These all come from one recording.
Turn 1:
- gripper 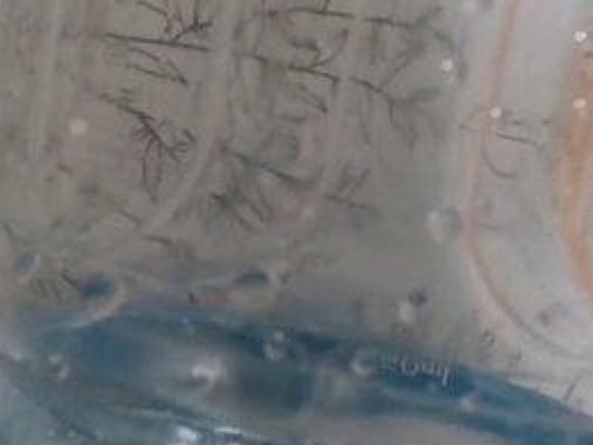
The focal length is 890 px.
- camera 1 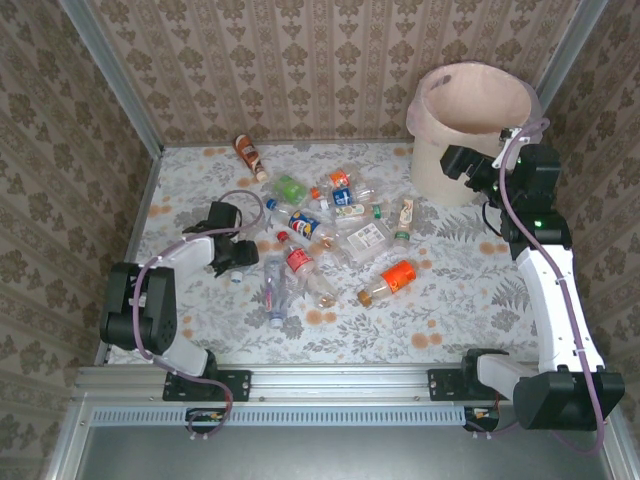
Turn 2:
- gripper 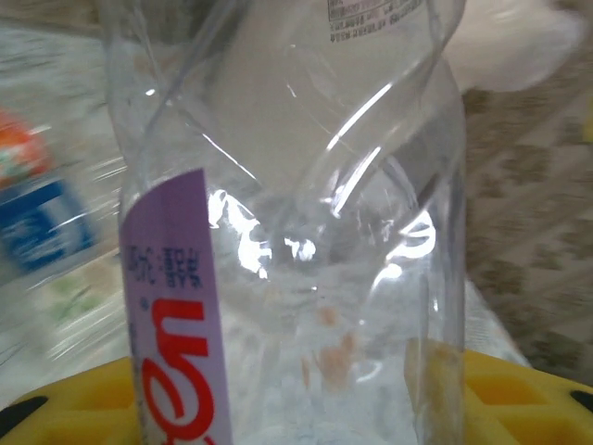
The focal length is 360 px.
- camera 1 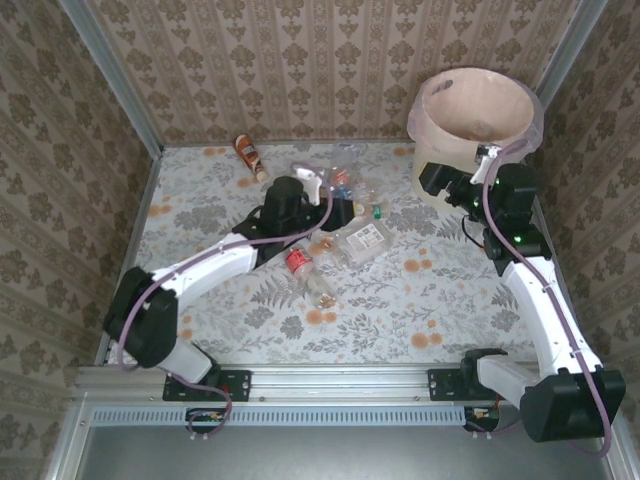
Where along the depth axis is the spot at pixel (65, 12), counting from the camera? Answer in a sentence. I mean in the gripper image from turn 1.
From where the picture was taken, the spot at pixel (65, 12) is about 3.9 inches away.
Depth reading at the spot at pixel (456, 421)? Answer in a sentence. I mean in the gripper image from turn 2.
The spot at pixel (456, 421) is at a depth of 2.6 inches.
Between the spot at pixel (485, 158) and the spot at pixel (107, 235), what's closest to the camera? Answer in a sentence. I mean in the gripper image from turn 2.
Checking the spot at pixel (485, 158) against the spot at pixel (107, 235), the one with less depth is the spot at pixel (107, 235).
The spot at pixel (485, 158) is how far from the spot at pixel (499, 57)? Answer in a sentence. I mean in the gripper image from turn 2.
The spot at pixel (499, 57) and the spot at pixel (485, 158) are 12.9 inches apart.
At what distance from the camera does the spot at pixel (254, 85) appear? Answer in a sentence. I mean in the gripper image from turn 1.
The spot at pixel (254, 85) is at a depth of 4.1 inches.
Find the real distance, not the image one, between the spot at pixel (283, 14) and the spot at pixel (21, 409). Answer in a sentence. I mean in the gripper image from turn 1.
From the spot at pixel (283, 14) to the spot at pixel (21, 409) it is 2.2 inches.
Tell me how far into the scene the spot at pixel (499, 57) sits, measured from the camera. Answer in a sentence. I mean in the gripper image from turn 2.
The picture puts the spot at pixel (499, 57) at a depth of 11.9 inches.
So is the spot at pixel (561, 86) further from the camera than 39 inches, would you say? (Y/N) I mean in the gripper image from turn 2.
N.
